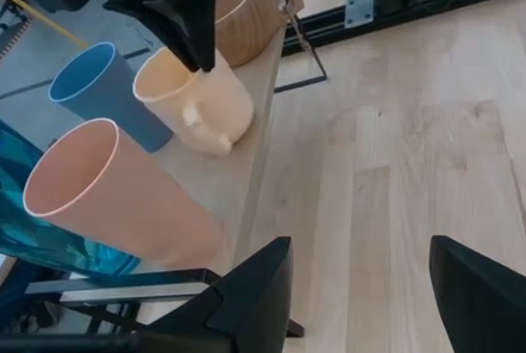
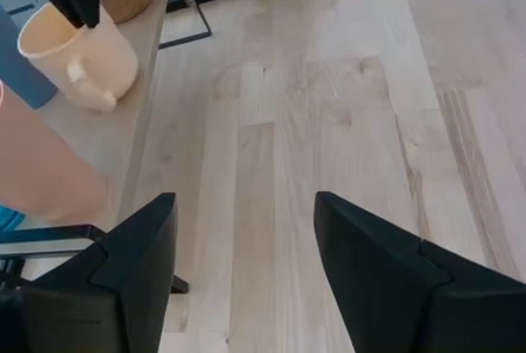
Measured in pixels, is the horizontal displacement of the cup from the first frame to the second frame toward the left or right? Left
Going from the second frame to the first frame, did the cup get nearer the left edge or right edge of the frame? Right edge
